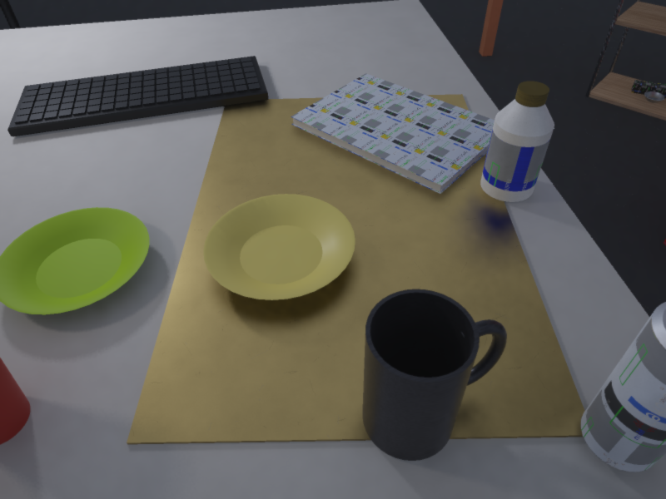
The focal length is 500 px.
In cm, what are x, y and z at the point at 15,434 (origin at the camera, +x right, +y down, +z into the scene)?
(-24.6, 14.3, 38.8)

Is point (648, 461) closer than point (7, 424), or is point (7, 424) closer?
point (648, 461)

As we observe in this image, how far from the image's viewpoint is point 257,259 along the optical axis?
0.51 m

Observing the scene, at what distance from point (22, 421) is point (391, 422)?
0.29 metres

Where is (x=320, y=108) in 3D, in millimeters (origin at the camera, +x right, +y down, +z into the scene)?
(-17, -197, 701)

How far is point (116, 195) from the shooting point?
0.60 metres

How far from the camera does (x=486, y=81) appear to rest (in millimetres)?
2335

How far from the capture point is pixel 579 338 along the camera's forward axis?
1.441 ft

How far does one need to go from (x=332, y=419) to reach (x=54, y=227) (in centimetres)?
36.7

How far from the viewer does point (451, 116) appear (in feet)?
2.22

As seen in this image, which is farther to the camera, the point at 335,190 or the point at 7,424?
the point at 335,190

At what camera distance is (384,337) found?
35.9 centimetres

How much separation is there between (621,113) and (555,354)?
6.802 ft

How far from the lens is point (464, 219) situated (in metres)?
0.55

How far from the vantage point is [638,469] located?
0.35 m

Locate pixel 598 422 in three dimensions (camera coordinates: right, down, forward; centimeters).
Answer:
(18.4, 12.0, 34.8)

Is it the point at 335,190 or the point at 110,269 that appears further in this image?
the point at 335,190

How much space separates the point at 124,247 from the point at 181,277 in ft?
0.26

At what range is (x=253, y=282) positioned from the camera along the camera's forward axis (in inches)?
18.96

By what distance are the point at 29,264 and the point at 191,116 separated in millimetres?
316

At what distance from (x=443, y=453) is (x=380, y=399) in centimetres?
8.8

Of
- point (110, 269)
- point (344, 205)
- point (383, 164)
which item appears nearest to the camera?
point (110, 269)

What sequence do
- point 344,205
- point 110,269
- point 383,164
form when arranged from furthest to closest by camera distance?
1. point 383,164
2. point 344,205
3. point 110,269
